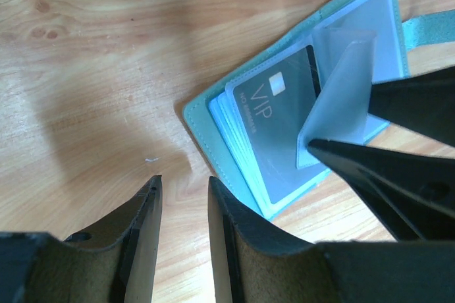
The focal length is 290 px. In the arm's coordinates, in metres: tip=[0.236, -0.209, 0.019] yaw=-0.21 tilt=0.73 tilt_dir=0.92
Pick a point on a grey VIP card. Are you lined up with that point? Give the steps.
Grey VIP card: pixel (275, 95)
Where the gripper would land if lowered straight down: (176, 174)
Gap right in the image ≈ 0.054 m
Gap up in the image ≈ 0.044 m
Image right, in the arm's axes = (cos(yaw), sin(yaw)) = (cos(-0.21), sin(-0.21)) = (0.978, -0.208)
Image up, in the arm's axes = (-sin(yaw), cos(yaw)) = (0.208, 0.978)
Move = gap right * image right + gap up * image up = 0.054 * (0.978, -0.208) + 0.044 * (0.208, 0.978) = (0.062, 0.032) m
Target = tip + move = (0.236, -0.209) + (0.062, 0.032) = (0.298, -0.177) m
Distance to move = sqrt(0.062^2 + 0.032^2) = 0.070 m
Lined up (within 0.02 m)? 0.070 >= 0.02, so no
